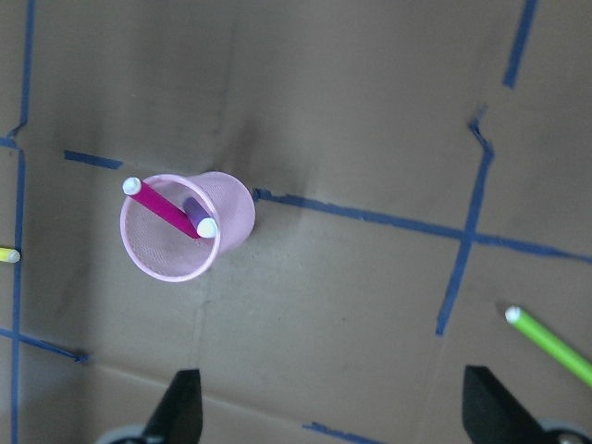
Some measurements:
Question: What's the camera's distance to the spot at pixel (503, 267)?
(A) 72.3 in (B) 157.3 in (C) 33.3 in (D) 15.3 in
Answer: D

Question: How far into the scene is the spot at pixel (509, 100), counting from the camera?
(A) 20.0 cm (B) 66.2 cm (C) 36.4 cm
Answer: C

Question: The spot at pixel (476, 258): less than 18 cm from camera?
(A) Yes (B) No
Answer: B

